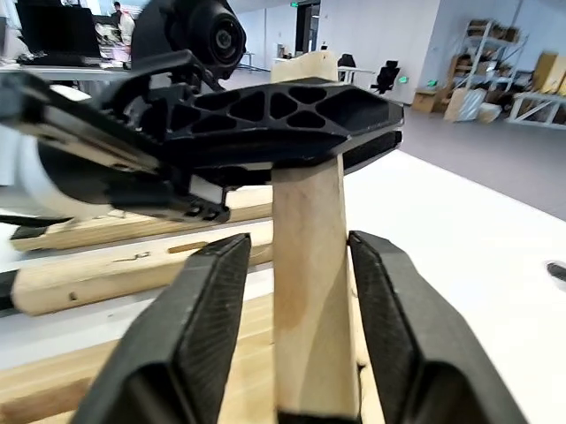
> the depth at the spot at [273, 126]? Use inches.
3.6 inches
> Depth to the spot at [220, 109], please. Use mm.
97 millimetres
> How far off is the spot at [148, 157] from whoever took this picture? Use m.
0.090 metres
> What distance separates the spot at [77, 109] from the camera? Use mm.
71 millimetres
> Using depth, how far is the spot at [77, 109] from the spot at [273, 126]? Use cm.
5.5 centimetres
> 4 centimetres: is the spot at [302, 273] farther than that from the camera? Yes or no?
yes
